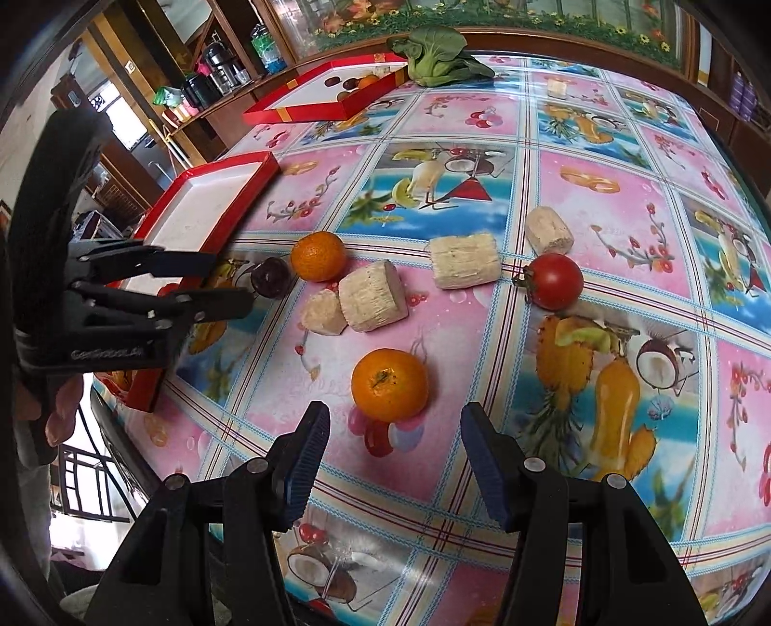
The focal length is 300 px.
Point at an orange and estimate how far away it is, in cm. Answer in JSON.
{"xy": [389, 381], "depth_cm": 12.3}
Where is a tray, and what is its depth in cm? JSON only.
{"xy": [303, 98], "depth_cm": 39.4}
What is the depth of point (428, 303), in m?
0.167
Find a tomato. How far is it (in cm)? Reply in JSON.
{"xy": [552, 281], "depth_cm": 12.8}
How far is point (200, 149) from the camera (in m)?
1.444
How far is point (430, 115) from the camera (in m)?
0.269
